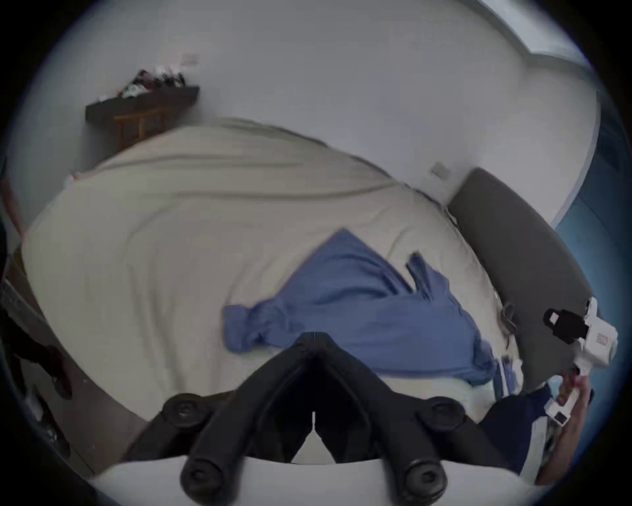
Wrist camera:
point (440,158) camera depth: 110.2 centimetres
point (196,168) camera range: 45.3 centimetres
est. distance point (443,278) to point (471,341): 21.4 centimetres
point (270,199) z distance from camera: 45.6 centimetres
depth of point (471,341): 35.3 centimetres
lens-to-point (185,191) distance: 37.2 centimetres
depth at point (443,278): 49.2 centimetres
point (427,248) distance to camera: 59.0 centimetres
